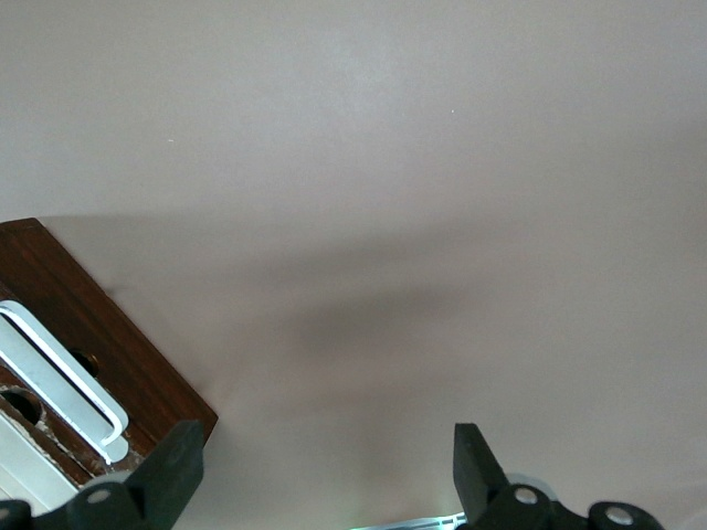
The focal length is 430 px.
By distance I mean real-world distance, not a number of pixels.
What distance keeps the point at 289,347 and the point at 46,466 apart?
28.2cm

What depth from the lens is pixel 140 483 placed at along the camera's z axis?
114 mm

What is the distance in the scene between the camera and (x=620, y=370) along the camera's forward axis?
597mm

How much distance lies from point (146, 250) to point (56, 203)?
0.12m

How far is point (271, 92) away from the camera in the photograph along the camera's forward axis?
49.0cm

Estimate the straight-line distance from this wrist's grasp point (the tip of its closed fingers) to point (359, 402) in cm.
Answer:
46.5

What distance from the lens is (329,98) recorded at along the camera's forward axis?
492mm

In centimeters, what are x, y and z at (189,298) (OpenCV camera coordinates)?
(-22.0, 3.6, 56.2)

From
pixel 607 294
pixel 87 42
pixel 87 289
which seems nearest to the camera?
pixel 87 42

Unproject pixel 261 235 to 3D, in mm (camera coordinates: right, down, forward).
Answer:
(-120, -45, 538)

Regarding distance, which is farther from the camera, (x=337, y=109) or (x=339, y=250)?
(x=339, y=250)

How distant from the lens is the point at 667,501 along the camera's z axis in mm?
663

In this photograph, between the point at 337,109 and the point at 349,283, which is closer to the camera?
the point at 337,109

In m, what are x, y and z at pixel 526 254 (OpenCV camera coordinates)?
(0.217, -0.021, 0.547)

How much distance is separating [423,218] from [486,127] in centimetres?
12.8

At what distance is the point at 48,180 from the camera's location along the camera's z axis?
0.52 meters

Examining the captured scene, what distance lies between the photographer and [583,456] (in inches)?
25.13

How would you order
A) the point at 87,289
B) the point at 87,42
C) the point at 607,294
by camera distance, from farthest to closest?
the point at 607,294 → the point at 87,289 → the point at 87,42

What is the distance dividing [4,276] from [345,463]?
488 mm

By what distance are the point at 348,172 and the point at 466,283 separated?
208mm

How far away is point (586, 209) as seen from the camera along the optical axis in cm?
53.1

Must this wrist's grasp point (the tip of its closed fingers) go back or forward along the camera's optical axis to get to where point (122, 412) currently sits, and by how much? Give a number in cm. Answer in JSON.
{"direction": "forward", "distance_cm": 26.4}

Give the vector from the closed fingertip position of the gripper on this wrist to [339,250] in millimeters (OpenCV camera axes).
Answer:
(-9, -79, 380)

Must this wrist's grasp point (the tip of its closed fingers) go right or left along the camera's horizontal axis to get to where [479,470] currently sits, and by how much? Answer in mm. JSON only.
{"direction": "right", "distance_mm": 46}

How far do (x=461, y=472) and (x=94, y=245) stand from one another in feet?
1.81

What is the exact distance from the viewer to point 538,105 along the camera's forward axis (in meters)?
0.49
